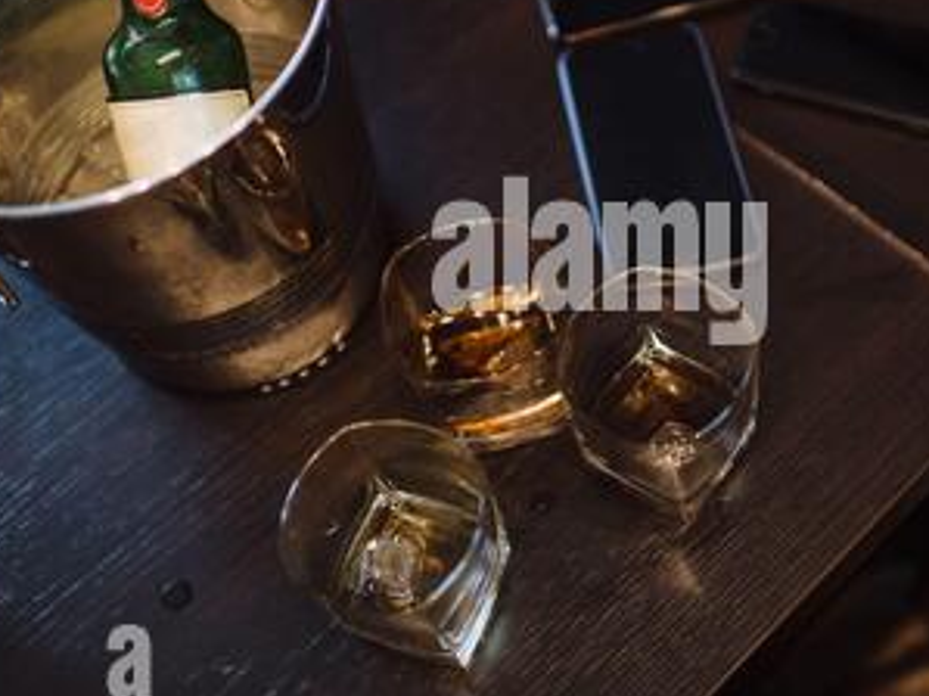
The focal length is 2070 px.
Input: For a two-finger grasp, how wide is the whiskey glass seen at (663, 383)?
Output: approx. 8.9 cm
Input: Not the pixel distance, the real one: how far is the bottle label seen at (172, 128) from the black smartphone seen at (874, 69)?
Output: approx. 35.7 cm
